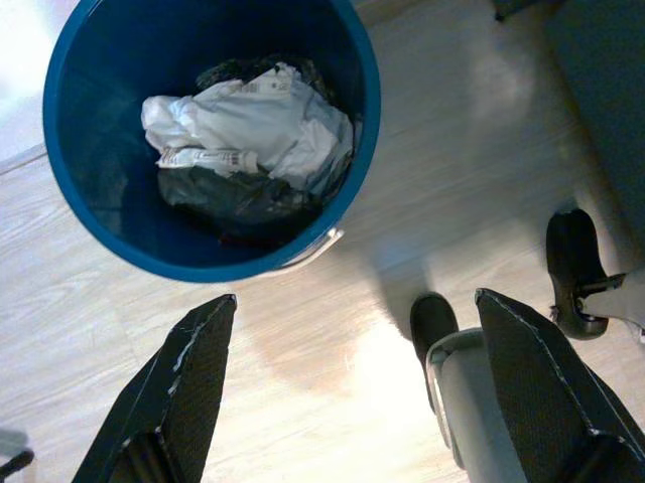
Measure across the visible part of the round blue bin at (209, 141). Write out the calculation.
Real size ≈ 30.8 cm
Edges: (44, 141), (377, 141)
Size in pixels = 377 - 44 = 333 px
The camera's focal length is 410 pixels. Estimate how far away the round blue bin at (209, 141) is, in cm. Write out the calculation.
Depth = focal length * real size / size in pixels = 410 * 30.8 / 333 = 37.9 cm
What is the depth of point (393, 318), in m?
0.634
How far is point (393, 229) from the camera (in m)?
0.639
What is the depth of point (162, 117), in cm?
50.0
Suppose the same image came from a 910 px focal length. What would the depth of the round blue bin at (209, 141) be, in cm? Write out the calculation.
Depth = focal length * real size / size in pixels = 910 * 30.8 / 333 = 84.2 cm
